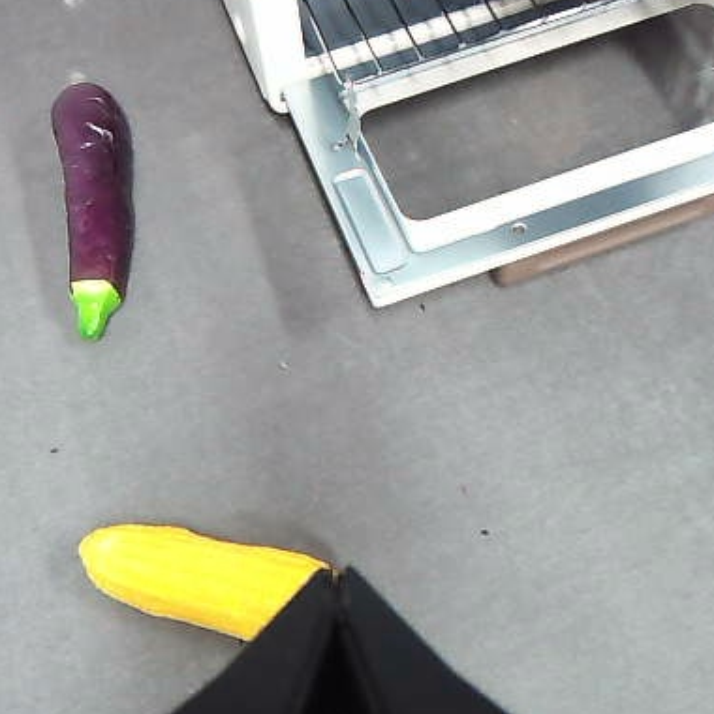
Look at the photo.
I'm curious how wide the eggplant is. (in metres) 0.04 metres
Depth of the yellow corn cob from the viewer (metres)? 0.39 metres
